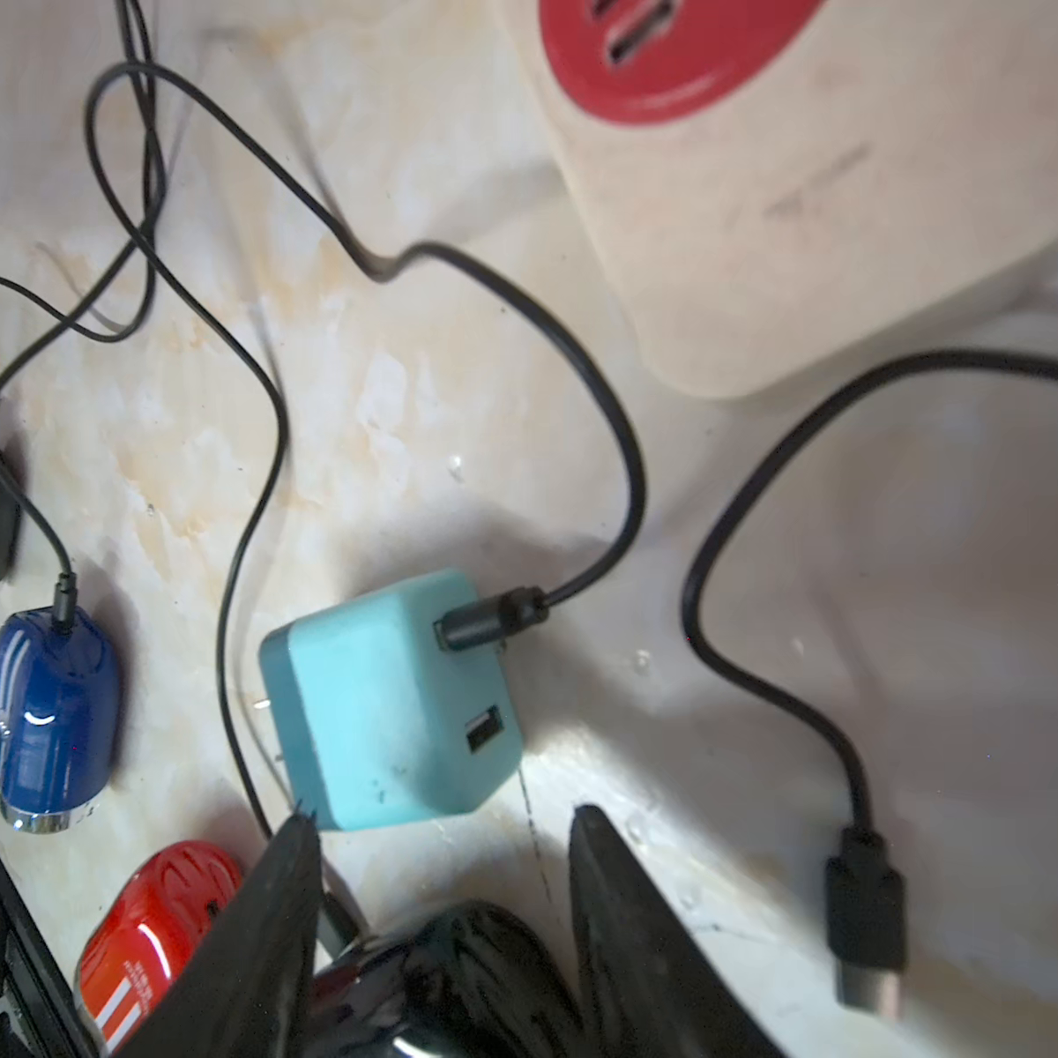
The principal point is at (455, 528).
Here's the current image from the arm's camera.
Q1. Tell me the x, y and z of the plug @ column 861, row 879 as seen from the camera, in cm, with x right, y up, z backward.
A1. (6.1, -5.0, -8.6)

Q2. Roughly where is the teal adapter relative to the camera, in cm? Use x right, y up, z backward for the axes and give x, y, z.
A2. (-0.8, -3.7, -10.9)

